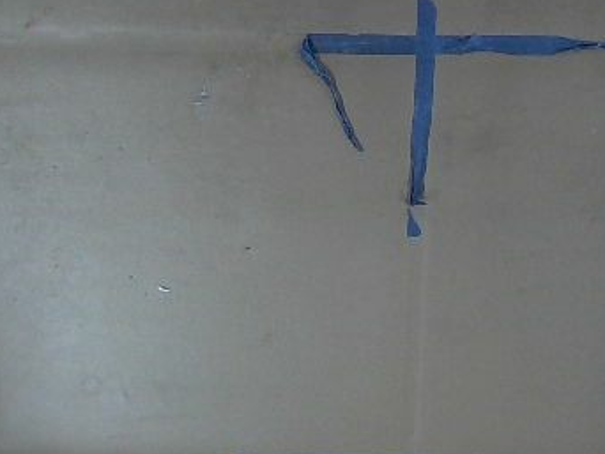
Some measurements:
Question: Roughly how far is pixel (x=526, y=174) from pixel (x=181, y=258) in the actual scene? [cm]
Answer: 19.6 centimeters

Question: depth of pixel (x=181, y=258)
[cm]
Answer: About 46.3 centimeters from the camera.

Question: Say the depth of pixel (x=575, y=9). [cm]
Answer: 43.5 centimeters or so.

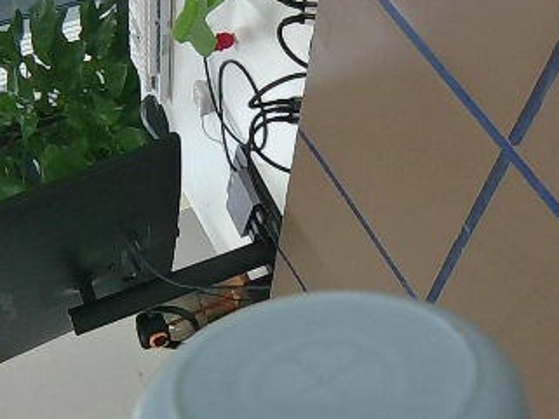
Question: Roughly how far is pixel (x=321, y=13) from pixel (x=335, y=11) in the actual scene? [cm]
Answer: 2.7 centimeters

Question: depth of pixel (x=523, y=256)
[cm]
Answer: About 56.7 centimeters from the camera.

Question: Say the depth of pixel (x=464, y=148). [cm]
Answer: 58.3 centimeters or so.

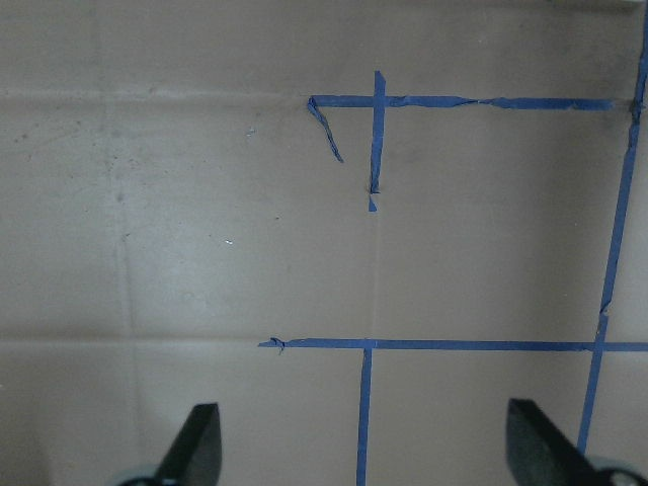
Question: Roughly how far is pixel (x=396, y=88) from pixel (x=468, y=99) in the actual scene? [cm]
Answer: 6.7 centimeters

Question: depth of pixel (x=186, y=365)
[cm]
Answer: About 49.5 centimeters from the camera.

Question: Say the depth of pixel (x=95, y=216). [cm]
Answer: 45.7 centimeters or so.

